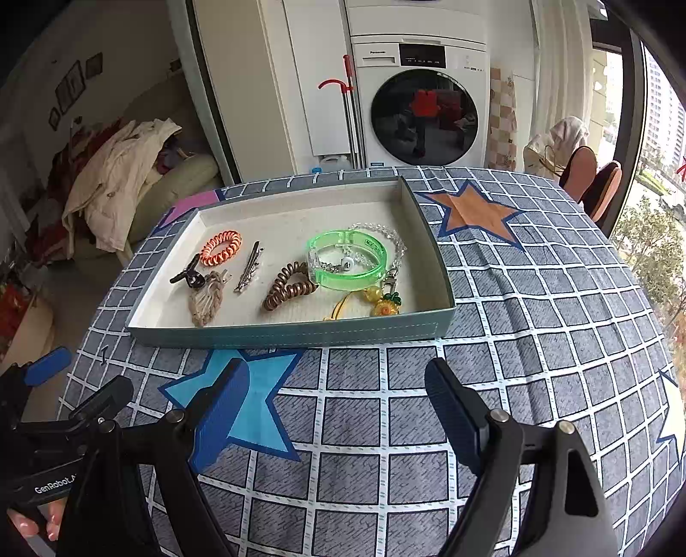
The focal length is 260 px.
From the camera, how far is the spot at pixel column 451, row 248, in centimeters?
25.3 cm
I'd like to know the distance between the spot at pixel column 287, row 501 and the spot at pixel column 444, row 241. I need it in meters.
0.274 m
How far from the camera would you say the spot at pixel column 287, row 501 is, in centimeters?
12.5 cm
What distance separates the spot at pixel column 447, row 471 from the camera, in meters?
0.124 m
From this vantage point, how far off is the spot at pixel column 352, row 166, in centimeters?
121.1 cm
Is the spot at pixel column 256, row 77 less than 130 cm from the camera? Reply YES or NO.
YES
